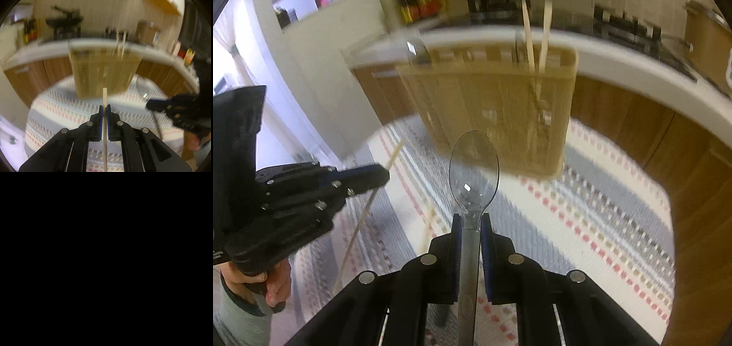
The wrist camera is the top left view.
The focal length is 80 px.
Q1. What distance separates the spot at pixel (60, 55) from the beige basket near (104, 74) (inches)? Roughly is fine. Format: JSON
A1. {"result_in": 11}

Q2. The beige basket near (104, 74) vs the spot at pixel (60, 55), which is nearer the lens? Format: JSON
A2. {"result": "beige basket near (104, 74)"}

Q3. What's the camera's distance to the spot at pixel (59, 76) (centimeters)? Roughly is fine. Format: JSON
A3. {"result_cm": 42}

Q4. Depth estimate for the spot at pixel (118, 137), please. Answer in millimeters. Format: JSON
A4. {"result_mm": 65}

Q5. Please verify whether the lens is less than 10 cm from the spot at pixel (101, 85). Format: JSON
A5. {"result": false}

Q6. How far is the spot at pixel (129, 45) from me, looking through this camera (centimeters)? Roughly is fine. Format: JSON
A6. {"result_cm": 42}

